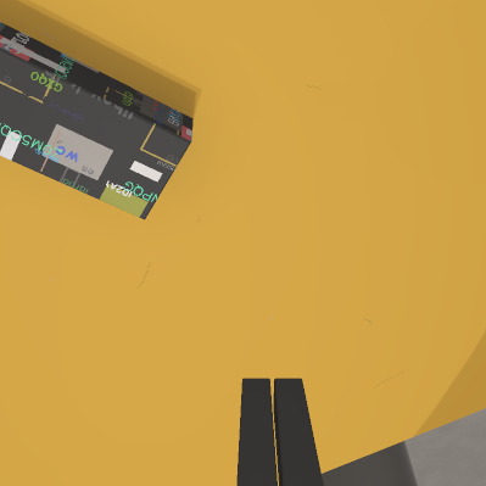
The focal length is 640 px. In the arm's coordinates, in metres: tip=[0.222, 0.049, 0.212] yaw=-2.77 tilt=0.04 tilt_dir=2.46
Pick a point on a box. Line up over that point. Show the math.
Box: at (59, 116)
Where the gripper would land: (245, 109)
Gap right in the image ≈ -0.083 m
Gap up in the image ≈ 0.010 m
Image right, in the arm's axes = (cos(yaw), sin(yaw)) = (cos(-2.77), sin(-2.77)) = (-0.932, -0.363)
Image up, in the arm's axes = (-sin(yaw), cos(yaw)) = (0.363, -0.932)
Move = gap right × image right + gap up × image up = -0.083 × (-0.932, -0.363) + 0.010 × (0.363, -0.932) = (0.081, 0.021) m
Goal = tip + move = (0.222, 0.049) + (0.081, 0.021) = (0.303, 0.070) m
Distance to move = √(0.081² + 0.021²) = 0.084 m
Lined up before the move (within 0.02 m)? 0.084 ≥ 0.02, so no
